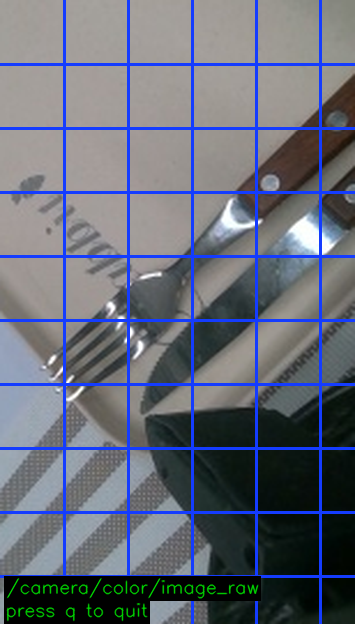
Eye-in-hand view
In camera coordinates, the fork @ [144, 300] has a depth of 199 mm.
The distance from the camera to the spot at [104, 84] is 187 mm.
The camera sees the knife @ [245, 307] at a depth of 181 mm.
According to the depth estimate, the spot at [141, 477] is 220 mm from the camera.
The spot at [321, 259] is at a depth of 170 mm.
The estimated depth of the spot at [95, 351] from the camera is 212 mm.
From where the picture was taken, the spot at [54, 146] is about 202 mm away.
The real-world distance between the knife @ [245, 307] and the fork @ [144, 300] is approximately 42 mm.
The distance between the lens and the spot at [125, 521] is 228 mm.
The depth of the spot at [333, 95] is 149 mm.
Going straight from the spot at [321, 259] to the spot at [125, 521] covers 141 mm.
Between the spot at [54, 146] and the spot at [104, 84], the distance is 34 mm.
